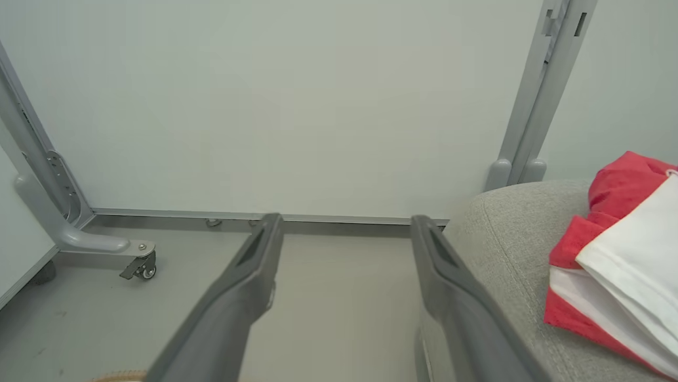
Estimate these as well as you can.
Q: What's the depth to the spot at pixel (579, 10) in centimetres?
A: around 49.6 cm
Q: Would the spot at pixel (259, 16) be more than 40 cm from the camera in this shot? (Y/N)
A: Y
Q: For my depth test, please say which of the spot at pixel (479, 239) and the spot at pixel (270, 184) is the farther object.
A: the spot at pixel (270, 184)
